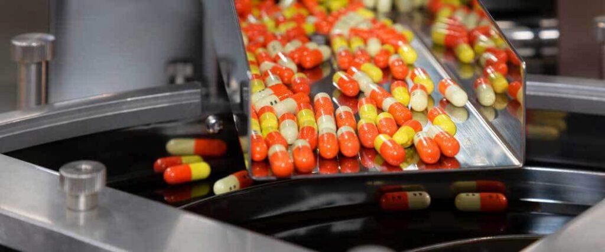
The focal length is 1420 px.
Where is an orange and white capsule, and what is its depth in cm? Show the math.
Pixel: (196, 147)
Edges: (166, 146), (226, 147)
Size in pixels = sqrt((226 - 166)^2 + (147 - 146)^2) = 60 px
Physical size ≈ 2.3 cm
Distance from the camera = focal length * physical size / size in pixels = 1420 * 2.3 / 60 = 54.4 cm
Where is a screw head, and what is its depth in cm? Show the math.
Pixel: (32, 48)
Edges: (10, 49), (54, 46)
Size in pixels = sqrt((54 - 10)^2 + (49 - 46)^2) = 44 px
Physical size ≈ 1.7 cm
Distance from the camera = focal length * physical size / size in pixels = 1420 * 1.7 / 44 = 54.9 cm
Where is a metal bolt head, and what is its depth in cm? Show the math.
Pixel: (82, 183)
Edges: (77, 209), (87, 160)
Size in pixels = sqrt((87 - 77)^2 + (209 - 160)^2) = 50 px
Physical size ≈ 1.5 cm
Distance from the camera = focal length * physical size / size in pixels = 1420 * 1.5 / 50 = 42.6 cm
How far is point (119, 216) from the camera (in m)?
0.41
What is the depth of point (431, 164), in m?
0.48
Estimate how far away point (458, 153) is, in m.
0.49
